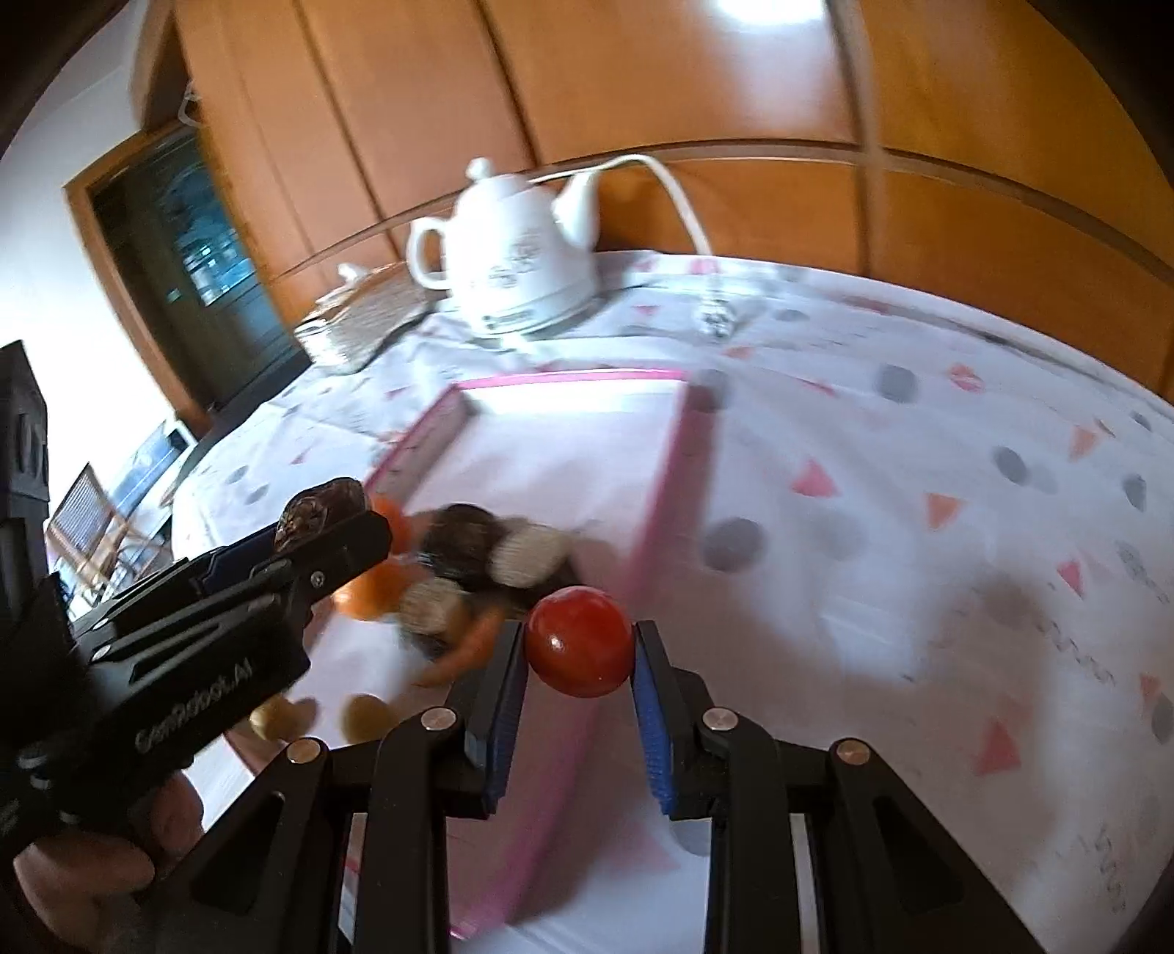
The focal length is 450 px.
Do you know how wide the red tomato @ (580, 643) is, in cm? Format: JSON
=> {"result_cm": 2.8}
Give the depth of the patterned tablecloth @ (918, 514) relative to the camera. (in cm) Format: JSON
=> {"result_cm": 18.7}
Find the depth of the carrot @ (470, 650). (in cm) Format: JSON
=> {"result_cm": 18.3}
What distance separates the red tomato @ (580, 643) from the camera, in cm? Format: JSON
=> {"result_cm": 11.0}
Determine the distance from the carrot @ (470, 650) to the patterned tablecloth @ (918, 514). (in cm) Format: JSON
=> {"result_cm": 23.1}
